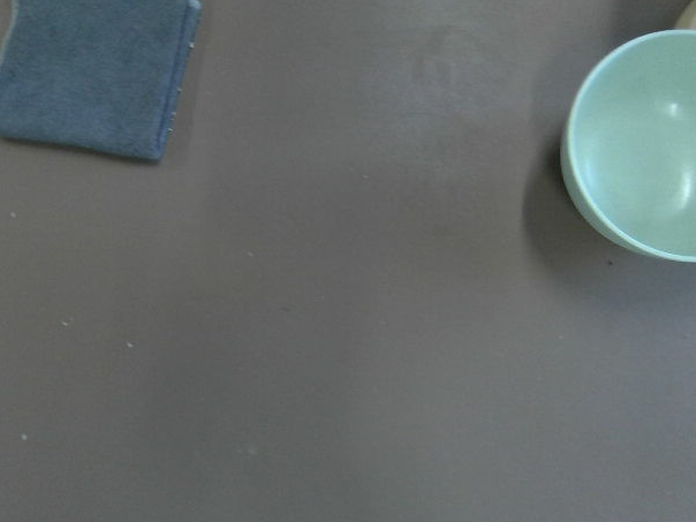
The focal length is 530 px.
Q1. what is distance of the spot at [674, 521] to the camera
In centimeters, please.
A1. About 32.7 cm

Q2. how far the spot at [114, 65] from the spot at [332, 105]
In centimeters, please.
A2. About 15.0 cm

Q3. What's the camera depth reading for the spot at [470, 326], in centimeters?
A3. About 34.4 cm

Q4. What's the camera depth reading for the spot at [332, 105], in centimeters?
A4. About 36.4 cm

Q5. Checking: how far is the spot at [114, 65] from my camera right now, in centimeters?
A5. About 36.0 cm

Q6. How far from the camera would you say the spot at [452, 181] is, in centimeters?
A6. About 35.6 cm

